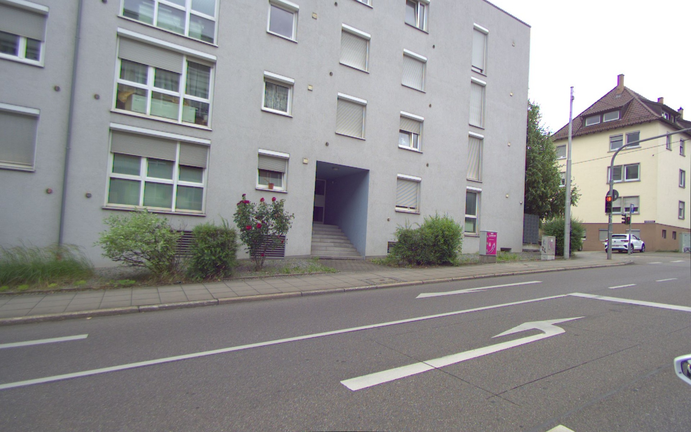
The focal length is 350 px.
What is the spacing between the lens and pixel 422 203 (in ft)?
54.4

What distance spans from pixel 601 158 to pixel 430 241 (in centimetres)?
3113

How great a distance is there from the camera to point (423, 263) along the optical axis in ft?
42.6

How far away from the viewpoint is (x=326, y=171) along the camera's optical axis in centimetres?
1678

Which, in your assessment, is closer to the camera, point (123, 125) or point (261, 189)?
point (123, 125)

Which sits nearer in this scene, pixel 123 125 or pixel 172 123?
pixel 123 125

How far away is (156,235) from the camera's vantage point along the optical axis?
876 cm

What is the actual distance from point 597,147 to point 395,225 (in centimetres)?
3046

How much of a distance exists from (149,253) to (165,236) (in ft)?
2.07

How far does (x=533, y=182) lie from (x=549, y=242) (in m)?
5.57

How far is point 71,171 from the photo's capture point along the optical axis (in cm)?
991

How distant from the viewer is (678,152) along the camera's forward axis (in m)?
34.2

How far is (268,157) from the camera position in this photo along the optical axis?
12940mm

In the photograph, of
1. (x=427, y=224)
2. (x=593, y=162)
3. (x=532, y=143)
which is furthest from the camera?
(x=593, y=162)

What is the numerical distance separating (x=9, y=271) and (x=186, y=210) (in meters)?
4.56

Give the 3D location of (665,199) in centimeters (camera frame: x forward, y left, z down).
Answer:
(3249, -2911, -171)

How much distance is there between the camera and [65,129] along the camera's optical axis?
982 cm

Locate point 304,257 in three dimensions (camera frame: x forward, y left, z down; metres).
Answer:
(13.10, 1.62, 1.39)

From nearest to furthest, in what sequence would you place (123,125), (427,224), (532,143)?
(123,125), (427,224), (532,143)

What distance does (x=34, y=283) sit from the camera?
7805 millimetres

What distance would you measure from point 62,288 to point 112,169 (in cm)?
419

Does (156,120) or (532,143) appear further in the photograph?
(532,143)

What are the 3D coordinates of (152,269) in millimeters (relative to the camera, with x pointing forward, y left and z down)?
(8885, 4917, 1222)
